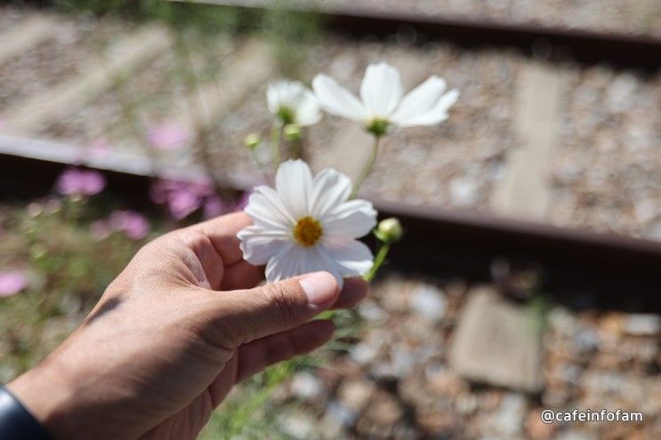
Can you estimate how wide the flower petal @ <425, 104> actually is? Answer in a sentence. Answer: The breadth of the flower petal @ <425, 104> is about 2.1 centimetres.
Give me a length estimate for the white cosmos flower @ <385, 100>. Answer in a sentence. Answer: Judging from the image, the white cosmos flower @ <385, 100> is about 7.0 centimetres long.
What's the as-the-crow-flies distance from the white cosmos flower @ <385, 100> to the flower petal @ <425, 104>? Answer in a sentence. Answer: The segment joining the white cosmos flower @ <385, 100> and the flower petal @ <425, 104> has a length of 2.1 centimetres.
